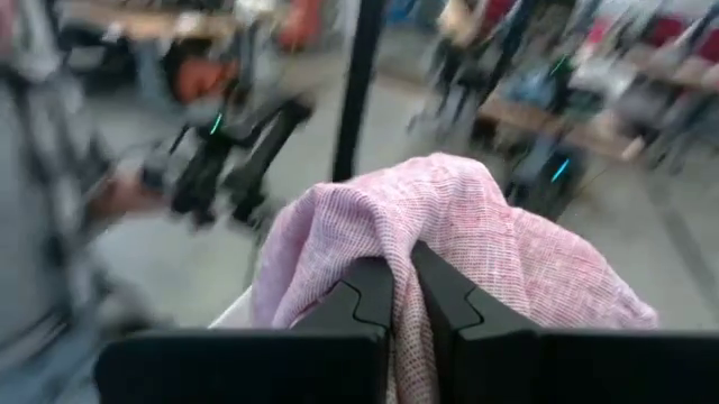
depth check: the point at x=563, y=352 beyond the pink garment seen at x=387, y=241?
no
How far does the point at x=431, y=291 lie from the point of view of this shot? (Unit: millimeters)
73 mm
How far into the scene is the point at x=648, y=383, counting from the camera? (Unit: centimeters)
3.6 cm
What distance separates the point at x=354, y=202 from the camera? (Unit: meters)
0.096 m
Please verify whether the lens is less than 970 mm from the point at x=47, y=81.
yes
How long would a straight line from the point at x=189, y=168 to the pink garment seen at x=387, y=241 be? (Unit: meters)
0.646 m
